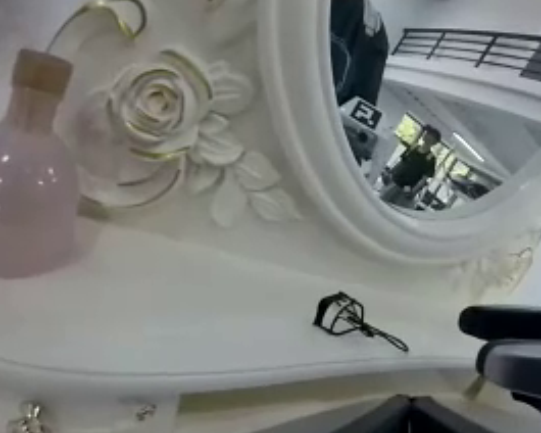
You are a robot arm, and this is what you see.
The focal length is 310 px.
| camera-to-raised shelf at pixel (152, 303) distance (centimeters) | 19.8 |
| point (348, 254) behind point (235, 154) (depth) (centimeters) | 6.6 |
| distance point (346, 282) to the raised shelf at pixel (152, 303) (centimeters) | 20.3 |
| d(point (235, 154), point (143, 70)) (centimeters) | 8.6 |
